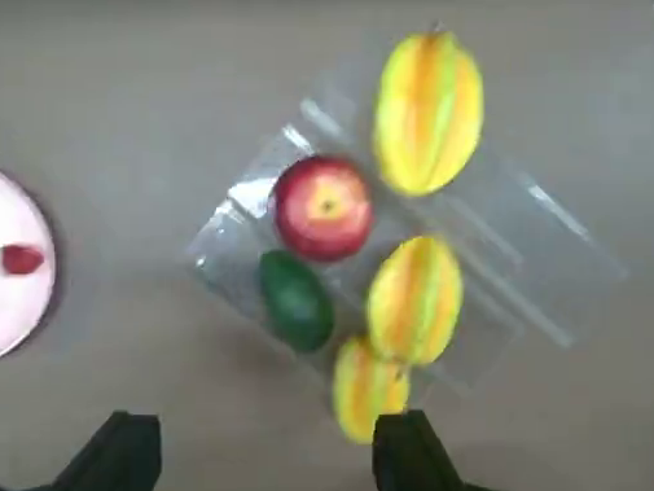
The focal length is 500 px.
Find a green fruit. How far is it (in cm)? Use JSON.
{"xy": [297, 301], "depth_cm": 43.6}
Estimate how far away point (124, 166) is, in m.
0.487
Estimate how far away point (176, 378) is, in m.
0.514
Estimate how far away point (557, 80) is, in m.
0.534
